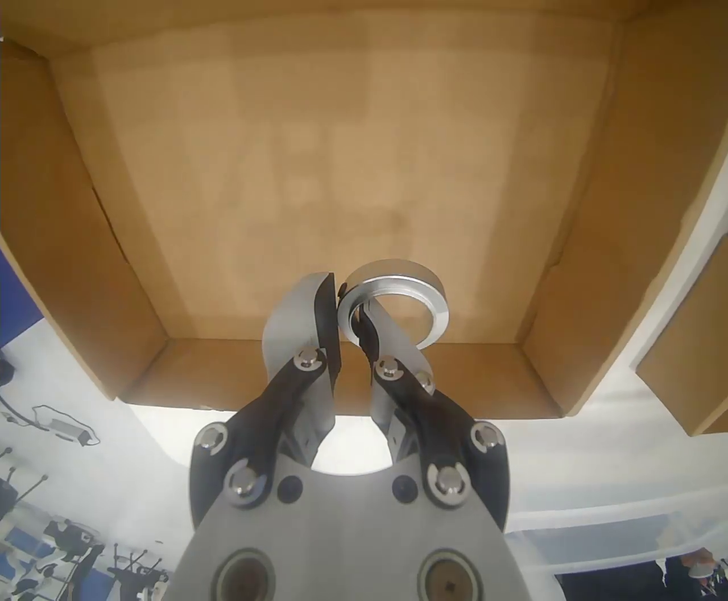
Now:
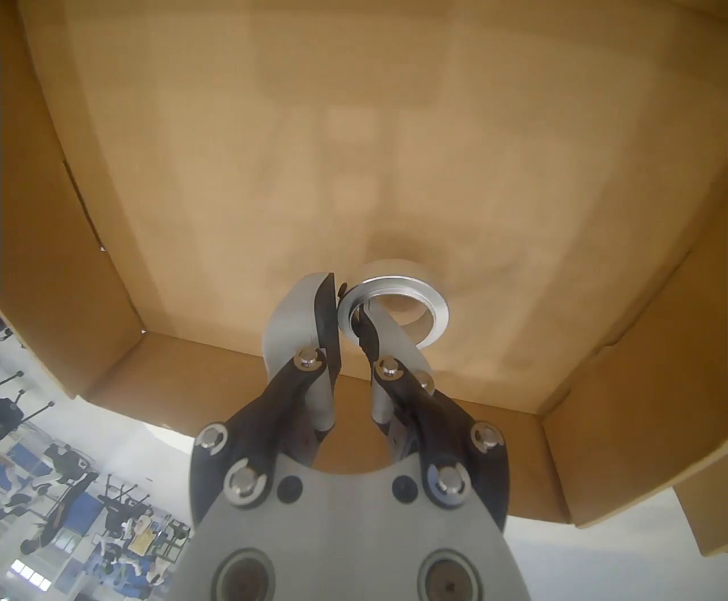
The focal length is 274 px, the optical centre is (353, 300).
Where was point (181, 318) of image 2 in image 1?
[201, 319]
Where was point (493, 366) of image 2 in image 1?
[470, 306]
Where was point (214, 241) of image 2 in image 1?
[228, 240]
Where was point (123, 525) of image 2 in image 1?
[138, 595]
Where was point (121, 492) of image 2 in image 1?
[131, 560]
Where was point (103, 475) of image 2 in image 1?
[109, 546]
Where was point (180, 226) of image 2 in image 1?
[197, 232]
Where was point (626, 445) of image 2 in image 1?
[582, 333]
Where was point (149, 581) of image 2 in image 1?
out of view
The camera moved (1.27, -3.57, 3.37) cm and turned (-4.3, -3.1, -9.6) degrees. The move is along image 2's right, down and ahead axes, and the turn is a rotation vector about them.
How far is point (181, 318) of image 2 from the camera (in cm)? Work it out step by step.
In image 1: (201, 319)
Lens distortion: small
Corrected for the turn = (201, 319) rotated by (4.3, 3.1, 9.6) degrees = (220, 275)
Disparity in y = 275 - 318 = -43 px
Pixels from centre = 275 - 300 = -25 px
Depth = (focal length × move down - pixels from centre × move ahead) / disparity = (274 × (-3.57) - (-25) × 3.37) / (-43) = (-978.18 - (-84.25)) / (-43) = -893.93 / (-43) = 20.8 cm
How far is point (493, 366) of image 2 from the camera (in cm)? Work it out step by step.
In image 1: (470, 306)
Lens distortion: small
Corrected for the turn = (470, 306) rotated by (4.3, 3.1, 9.6) degrees = (487, 307)
Disparity in y = 307 - 366 = -59 px
Pixels from centre = 307 - 300 = 7 px
Depth = (focal length × move down - pixels from centre × move ahead) / disparity = (274 × (-3.57) - 7 × 3.37) / (-59) = (-978.18 - 23.59) / (-59) = -1001.77 / (-59) = 17.0 cm
